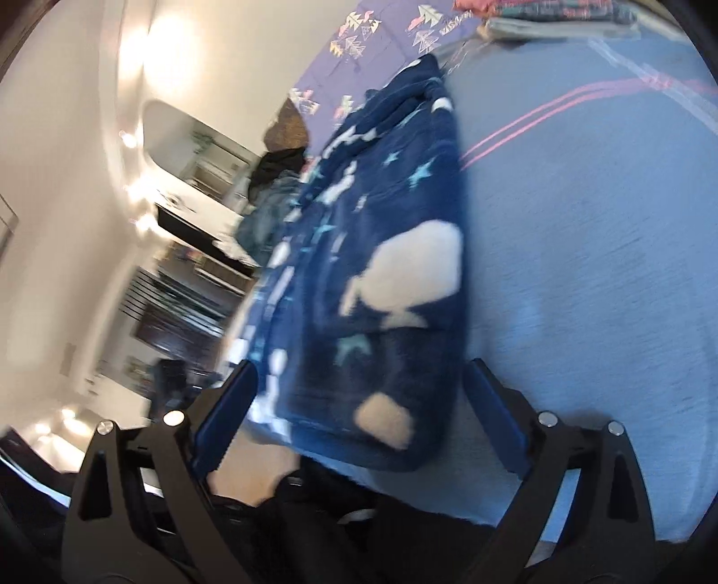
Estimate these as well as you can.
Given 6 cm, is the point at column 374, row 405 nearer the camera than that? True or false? False
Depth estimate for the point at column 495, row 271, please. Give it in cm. About 12 cm from the camera.
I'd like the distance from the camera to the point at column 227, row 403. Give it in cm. That's 8 cm.
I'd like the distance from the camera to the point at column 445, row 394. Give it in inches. Its depth is about 4 in.
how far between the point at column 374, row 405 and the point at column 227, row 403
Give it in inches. Around 3 in.
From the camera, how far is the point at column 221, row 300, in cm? Looks like 450 cm.
